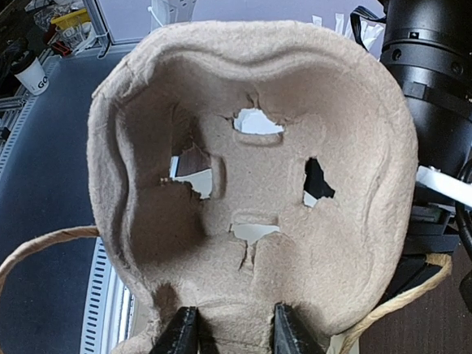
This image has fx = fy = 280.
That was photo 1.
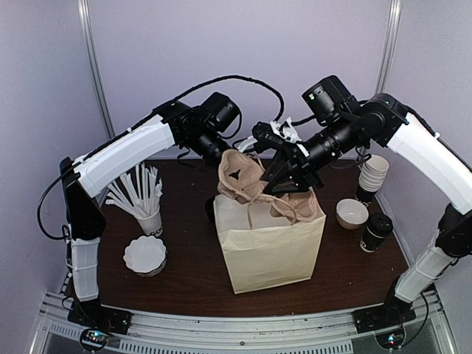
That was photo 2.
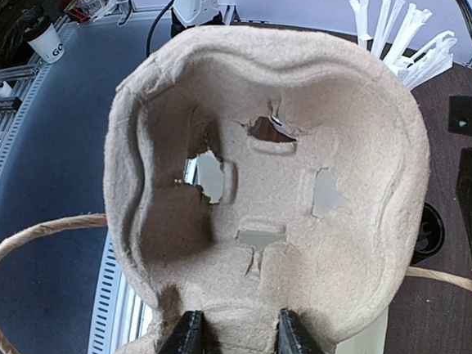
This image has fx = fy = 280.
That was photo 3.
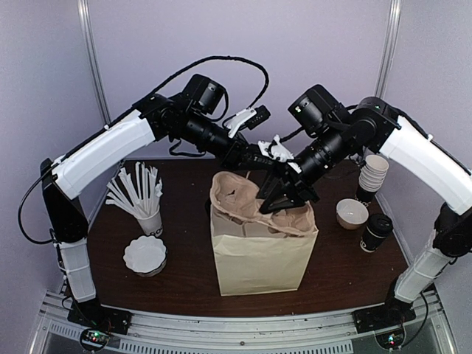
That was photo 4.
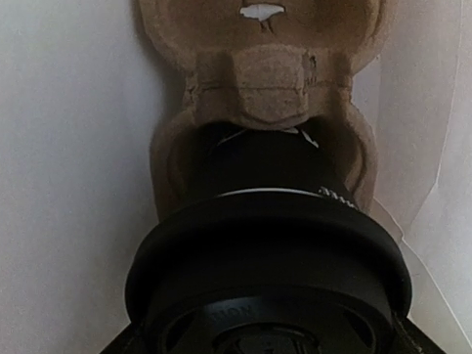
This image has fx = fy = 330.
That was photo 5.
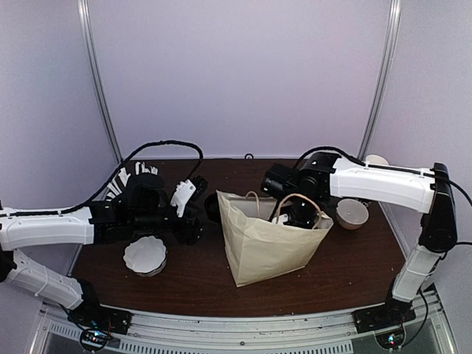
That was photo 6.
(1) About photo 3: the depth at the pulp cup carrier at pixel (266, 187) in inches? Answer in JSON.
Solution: {"value_in": 4.3}
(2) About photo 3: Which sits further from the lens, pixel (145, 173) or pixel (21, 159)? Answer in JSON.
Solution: {"value": "pixel (21, 159)"}
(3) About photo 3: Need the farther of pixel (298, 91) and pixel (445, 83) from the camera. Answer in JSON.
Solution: {"value": "pixel (445, 83)"}
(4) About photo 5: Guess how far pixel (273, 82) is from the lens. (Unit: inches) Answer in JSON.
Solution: {"value_in": 4.7}
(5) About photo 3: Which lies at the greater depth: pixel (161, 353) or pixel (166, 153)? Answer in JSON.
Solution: {"value": "pixel (166, 153)"}
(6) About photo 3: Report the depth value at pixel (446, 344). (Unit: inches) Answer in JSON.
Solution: {"value_in": 12.5}
